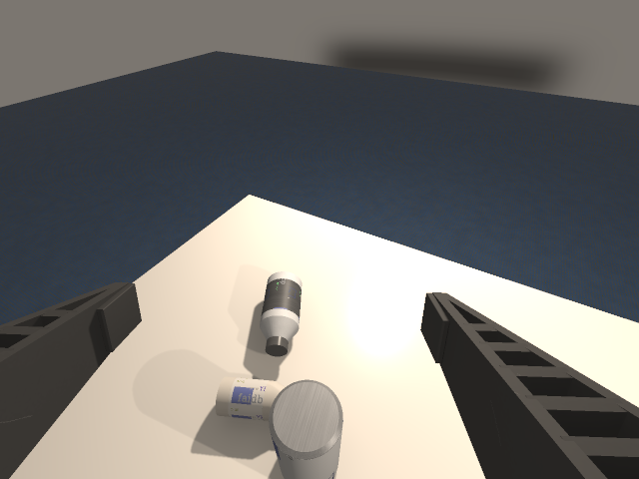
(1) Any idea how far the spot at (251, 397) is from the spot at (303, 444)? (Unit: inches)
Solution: ~5.0 in.
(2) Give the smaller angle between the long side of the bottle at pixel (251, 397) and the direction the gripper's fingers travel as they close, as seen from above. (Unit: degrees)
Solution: ~4 degrees.
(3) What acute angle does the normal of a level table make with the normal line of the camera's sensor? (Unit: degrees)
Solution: ~49 degrees.
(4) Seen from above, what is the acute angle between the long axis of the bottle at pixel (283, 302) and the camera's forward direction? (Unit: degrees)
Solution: ~1 degree.
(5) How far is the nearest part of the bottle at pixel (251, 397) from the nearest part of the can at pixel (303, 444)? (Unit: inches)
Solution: ~0.3 in.
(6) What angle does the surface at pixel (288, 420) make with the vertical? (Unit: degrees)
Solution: ~90 degrees.
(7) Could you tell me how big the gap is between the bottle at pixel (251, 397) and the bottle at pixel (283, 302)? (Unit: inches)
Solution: ~1.5 in.
